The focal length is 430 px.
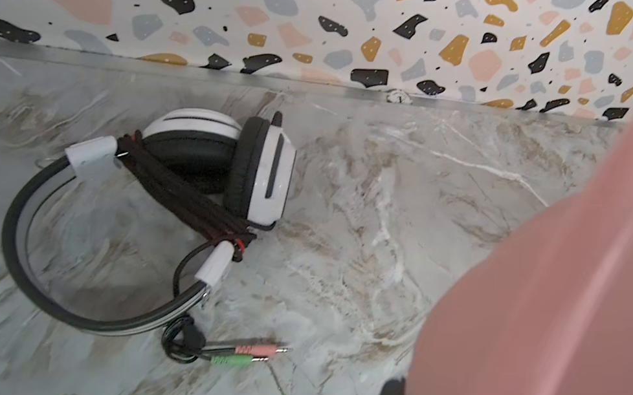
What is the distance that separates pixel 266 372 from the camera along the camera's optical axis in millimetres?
427

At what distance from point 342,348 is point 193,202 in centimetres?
18.8

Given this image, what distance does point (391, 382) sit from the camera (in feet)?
0.302

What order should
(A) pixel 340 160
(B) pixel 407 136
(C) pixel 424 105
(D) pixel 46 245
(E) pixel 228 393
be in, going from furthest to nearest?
(C) pixel 424 105, (B) pixel 407 136, (A) pixel 340 160, (D) pixel 46 245, (E) pixel 228 393

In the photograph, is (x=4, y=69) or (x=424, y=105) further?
(x=424, y=105)

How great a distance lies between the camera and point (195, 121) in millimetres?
418

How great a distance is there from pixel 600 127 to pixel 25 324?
2.670 feet

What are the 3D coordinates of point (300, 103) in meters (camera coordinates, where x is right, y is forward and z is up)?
(-0.016, 0.578, 0.113)

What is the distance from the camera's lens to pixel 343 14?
1.752 feet

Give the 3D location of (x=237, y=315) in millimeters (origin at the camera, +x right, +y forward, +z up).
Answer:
(-65, 445, -101)

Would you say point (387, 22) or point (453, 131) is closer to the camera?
point (387, 22)

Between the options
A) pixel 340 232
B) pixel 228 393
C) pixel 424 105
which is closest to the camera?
pixel 228 393

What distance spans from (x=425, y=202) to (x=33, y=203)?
1.232ft

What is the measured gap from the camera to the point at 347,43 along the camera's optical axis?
57.4 cm

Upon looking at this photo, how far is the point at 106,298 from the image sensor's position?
436 millimetres

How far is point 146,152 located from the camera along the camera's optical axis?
41.5 cm

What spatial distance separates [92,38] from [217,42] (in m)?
0.127

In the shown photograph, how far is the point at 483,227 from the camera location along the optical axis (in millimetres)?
540

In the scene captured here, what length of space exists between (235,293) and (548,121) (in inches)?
21.58

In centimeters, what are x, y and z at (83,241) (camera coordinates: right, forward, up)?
(-19.5, 45.5, -3.3)

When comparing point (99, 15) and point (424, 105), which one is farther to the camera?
point (424, 105)

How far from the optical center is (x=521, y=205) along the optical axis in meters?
0.569

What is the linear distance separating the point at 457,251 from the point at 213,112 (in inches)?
12.12
